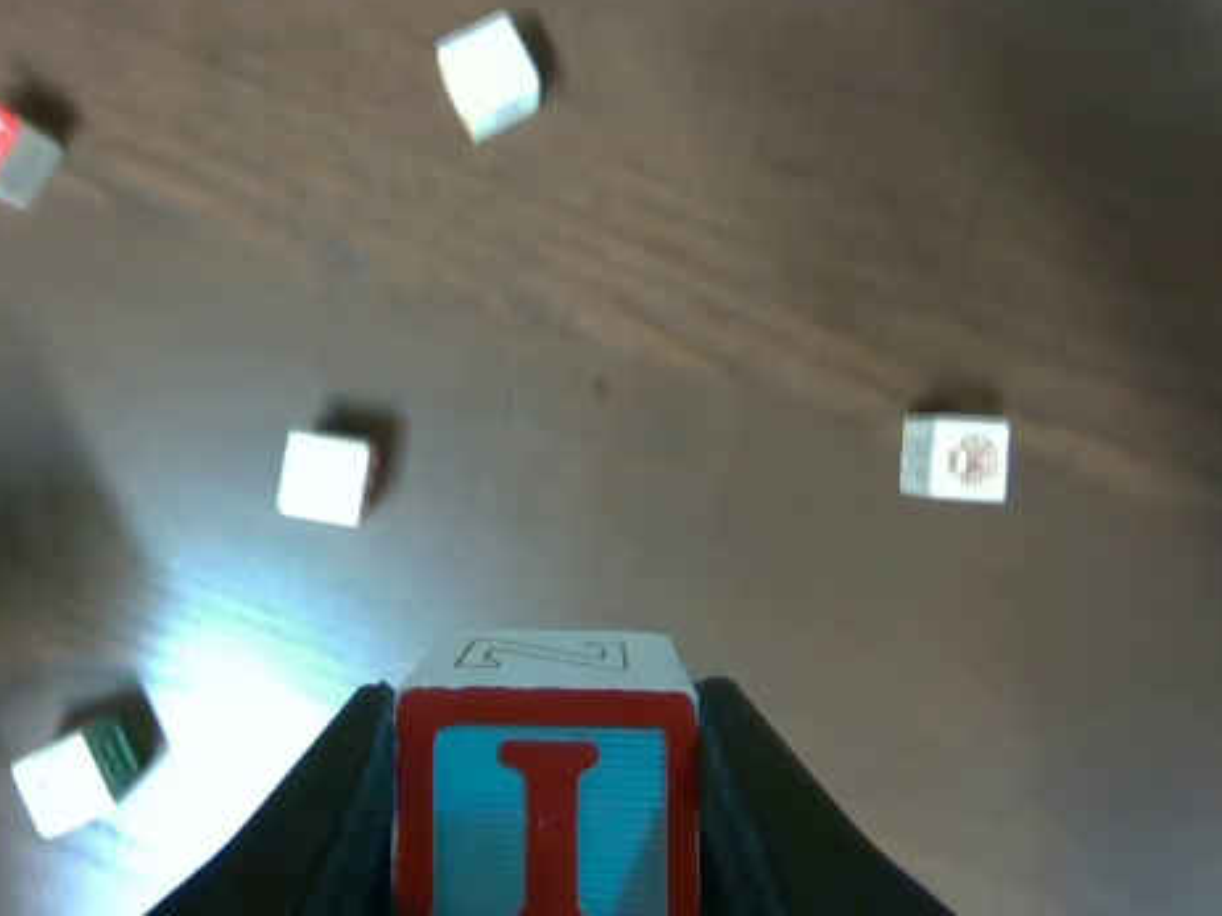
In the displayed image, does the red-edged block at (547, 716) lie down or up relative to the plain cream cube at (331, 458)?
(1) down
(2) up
1
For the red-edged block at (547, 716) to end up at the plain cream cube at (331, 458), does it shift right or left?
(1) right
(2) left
2
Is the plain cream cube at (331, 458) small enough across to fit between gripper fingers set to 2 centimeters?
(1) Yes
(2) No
2
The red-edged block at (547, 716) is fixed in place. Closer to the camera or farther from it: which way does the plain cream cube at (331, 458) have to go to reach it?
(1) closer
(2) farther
1
